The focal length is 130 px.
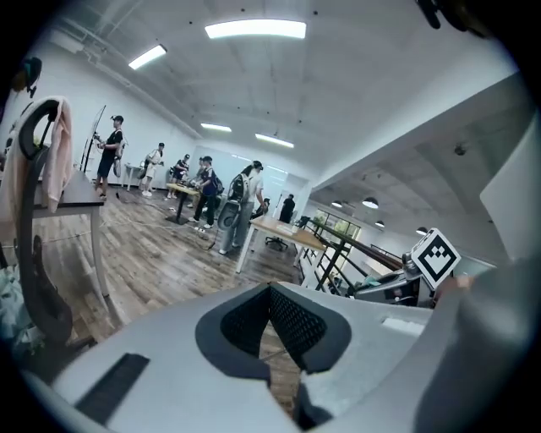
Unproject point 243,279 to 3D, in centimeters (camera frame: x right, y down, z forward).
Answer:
(-36.0, 81.6, 157.6)

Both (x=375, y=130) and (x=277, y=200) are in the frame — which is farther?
(x=277, y=200)

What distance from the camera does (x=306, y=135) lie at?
3886mm

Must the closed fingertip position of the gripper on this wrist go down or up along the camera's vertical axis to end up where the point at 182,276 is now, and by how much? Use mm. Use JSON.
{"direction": "down", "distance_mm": 592}

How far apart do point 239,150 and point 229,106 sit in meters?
1.772

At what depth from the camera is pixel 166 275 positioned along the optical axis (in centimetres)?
106.9

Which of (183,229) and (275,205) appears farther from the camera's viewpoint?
(275,205)

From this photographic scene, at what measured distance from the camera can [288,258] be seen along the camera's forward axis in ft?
9.413

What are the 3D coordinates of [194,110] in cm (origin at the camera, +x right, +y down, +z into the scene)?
(-311.4, -445.0, 389.3)

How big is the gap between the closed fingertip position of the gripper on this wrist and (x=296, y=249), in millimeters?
3795

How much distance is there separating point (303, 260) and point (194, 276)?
7.171ft

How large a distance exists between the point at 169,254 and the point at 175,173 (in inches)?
153.81

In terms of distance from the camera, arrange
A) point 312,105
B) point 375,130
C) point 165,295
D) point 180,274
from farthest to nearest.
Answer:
point 312,105 > point 375,130 > point 180,274 > point 165,295

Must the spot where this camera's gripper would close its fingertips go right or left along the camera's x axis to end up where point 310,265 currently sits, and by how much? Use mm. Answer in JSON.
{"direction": "right", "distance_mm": 827}

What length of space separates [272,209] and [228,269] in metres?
3.580

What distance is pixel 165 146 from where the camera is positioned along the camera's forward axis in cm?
376.6

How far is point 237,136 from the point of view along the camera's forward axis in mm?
4999

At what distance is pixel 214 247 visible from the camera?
210.0cm

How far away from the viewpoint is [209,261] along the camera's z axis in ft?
5.395

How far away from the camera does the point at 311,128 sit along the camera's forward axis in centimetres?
341.5

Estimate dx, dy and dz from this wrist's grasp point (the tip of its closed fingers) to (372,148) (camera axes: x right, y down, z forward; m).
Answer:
(1.399, -1.014, 1.249)

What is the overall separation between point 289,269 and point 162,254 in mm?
2078

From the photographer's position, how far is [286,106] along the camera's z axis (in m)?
2.897

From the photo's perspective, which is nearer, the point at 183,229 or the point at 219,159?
the point at 183,229

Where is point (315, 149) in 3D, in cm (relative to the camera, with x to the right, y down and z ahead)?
(176.8, -267.7, 447.8)

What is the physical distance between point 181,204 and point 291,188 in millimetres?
3933

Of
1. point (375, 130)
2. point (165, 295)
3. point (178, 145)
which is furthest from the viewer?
point (178, 145)
